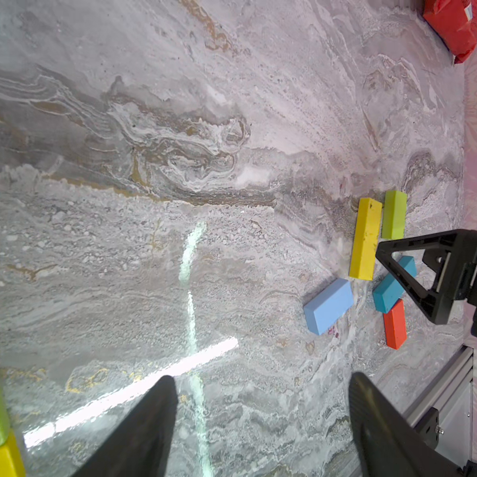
Q1. which direction should the robot hand go, and how much, to face the short yellow block seen at <0, 462> straight on
A1. Left: 12.9 centimeters, then down: 6.4 centimeters.

Q2. How far across, left or right, is the orange block seen at <394, 323> from the jaws?
A2. Right: 17.9 centimeters.

Q3. Tell me the distance from the camera to the orange block seen at <394, 323>.
A3. 36.3 centimeters.

Q4. How far does the hand have to reach forward to get level with the short yellow block seen at <0, 462>?
A4. 0.7 centimeters.

